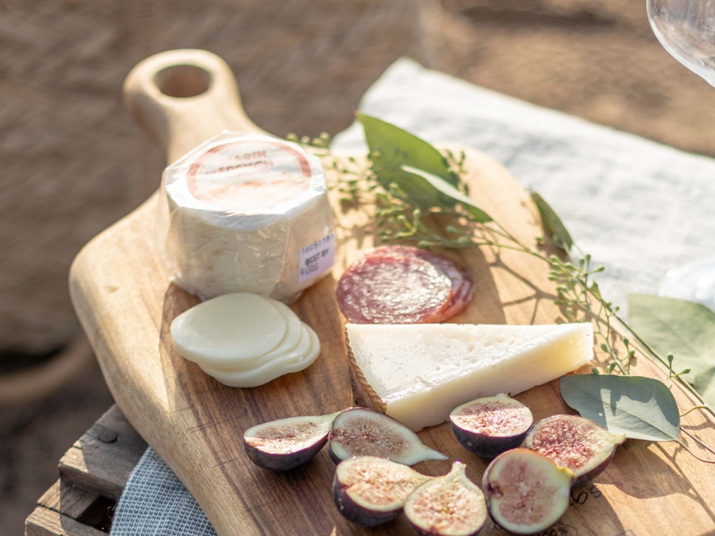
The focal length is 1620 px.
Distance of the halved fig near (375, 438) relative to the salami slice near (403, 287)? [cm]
11
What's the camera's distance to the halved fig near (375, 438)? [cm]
66
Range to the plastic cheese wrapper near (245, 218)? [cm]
71
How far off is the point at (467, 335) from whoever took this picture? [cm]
69
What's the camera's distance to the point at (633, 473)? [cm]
65
